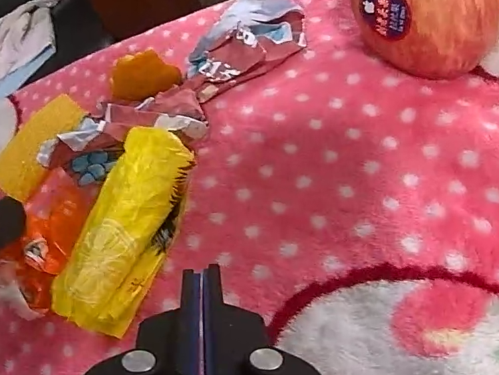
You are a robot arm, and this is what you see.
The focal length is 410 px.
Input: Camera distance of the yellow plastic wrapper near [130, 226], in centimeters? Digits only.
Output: 16.5
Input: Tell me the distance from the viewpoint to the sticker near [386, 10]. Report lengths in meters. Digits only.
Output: 0.154
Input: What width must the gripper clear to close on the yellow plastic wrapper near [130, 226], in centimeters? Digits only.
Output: 3.8
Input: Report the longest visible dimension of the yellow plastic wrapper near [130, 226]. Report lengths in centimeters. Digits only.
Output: 9.0
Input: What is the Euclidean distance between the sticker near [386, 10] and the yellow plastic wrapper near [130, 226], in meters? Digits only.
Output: 0.143
